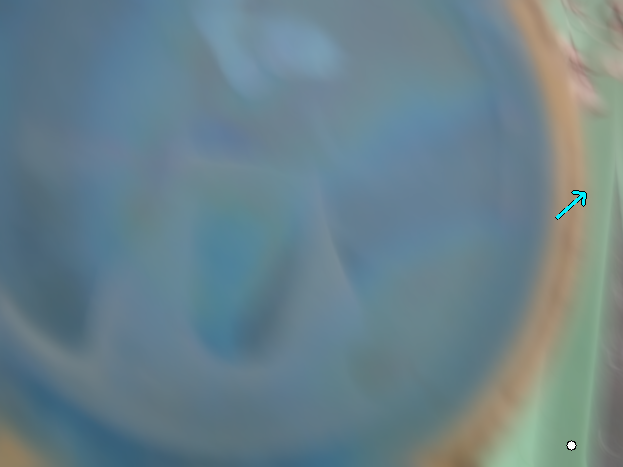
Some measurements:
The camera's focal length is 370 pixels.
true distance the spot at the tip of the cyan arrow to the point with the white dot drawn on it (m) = 0.117
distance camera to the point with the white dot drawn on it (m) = 0.180
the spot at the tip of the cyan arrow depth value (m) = 0.201
